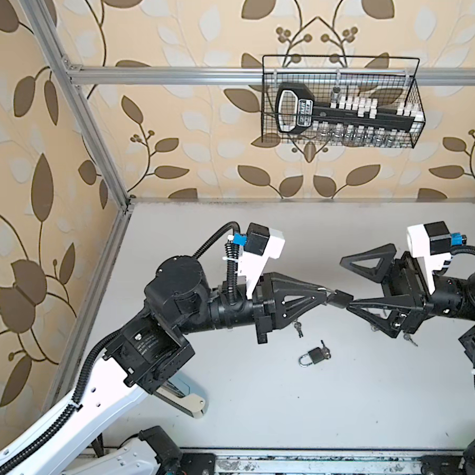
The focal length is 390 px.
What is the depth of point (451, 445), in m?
0.789
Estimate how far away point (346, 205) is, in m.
1.224
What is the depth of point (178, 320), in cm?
46.9
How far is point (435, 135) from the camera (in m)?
1.075
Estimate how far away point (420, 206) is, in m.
1.245
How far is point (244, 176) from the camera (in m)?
1.202
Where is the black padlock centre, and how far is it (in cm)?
(318, 354), 90.6 cm
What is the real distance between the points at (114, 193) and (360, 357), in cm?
88.4
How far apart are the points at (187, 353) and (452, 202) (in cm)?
103.2
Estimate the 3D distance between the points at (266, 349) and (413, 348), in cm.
34.9
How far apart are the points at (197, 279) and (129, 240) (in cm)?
78.8
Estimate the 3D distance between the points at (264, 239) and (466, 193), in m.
0.987
